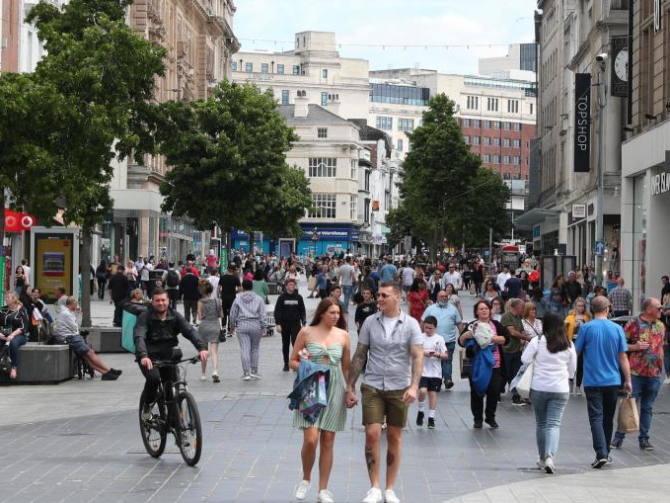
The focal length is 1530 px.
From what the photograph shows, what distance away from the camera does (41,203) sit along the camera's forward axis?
29517 millimetres

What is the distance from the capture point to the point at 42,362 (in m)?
23.3

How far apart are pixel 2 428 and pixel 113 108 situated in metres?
14.1

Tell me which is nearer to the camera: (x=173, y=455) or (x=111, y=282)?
(x=173, y=455)

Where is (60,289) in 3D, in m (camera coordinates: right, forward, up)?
(-7.62, 42.26, -1.04)

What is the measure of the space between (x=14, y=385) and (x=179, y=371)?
30.2 feet

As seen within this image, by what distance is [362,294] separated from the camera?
25425mm

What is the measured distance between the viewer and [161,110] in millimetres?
31908

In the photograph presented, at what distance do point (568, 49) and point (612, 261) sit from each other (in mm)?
26844

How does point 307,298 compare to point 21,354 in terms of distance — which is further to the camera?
point 307,298

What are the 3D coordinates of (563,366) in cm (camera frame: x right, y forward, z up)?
(208, 1400, -104)

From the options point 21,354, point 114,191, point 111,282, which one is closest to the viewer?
point 21,354

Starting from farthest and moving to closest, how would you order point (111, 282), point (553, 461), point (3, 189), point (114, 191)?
point (114, 191) → point (111, 282) → point (3, 189) → point (553, 461)

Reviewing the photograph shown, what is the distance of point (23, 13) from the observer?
2162 inches

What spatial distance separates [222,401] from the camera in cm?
2040

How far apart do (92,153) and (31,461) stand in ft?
55.5

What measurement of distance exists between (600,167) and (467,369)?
2846 cm

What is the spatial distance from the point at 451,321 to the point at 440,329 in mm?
207

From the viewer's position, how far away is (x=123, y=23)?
31.2 meters

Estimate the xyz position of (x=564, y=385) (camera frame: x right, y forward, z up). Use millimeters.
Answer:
(2080, 13919, -1215)

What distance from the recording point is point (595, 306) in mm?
14692

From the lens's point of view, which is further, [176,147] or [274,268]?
[274,268]

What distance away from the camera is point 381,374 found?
1160cm
